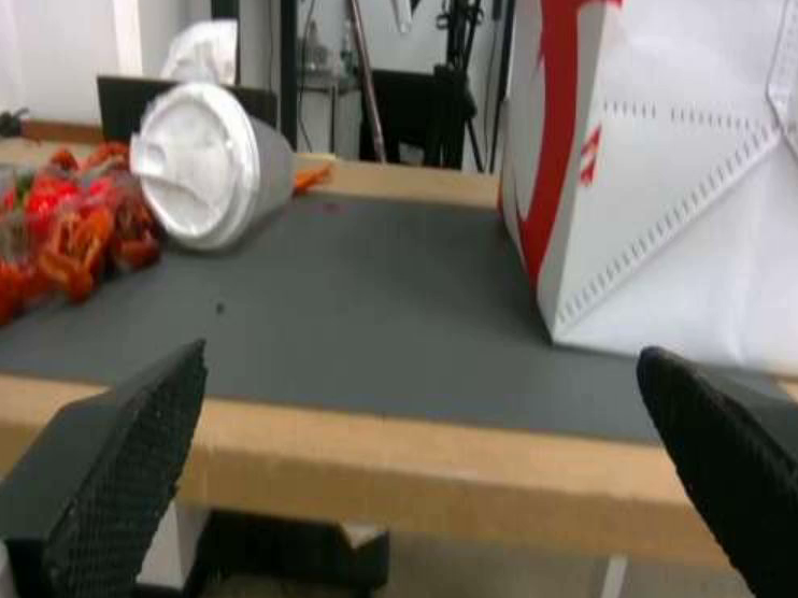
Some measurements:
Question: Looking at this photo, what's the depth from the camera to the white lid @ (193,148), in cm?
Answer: 36.7

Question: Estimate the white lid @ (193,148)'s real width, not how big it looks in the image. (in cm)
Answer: 8.6

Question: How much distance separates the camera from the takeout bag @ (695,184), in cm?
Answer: 25.8

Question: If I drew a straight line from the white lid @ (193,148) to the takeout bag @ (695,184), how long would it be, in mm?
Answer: 310

